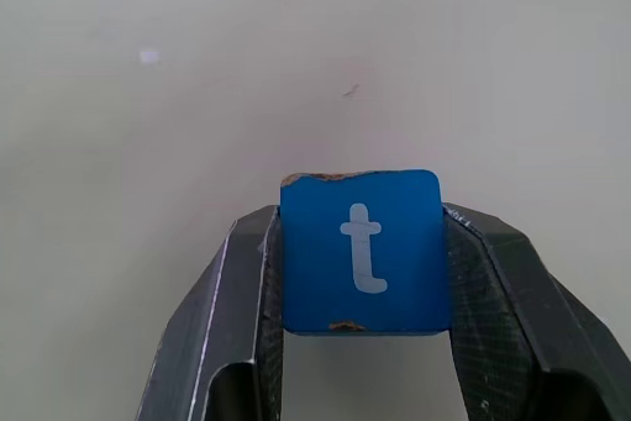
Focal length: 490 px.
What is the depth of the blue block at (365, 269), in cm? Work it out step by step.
Real size ≈ 3.1 cm
Edges: (363, 173), (367, 331)
Apparent size = √((367 − 363)² + (331 − 173)²) = 158 px
Depth = focal length × real size ÷ apparent size = 490 × 3.1 ÷ 158 = 9.6 cm
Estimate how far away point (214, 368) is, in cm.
6.0
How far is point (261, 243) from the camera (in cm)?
8.2
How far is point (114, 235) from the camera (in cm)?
10.7
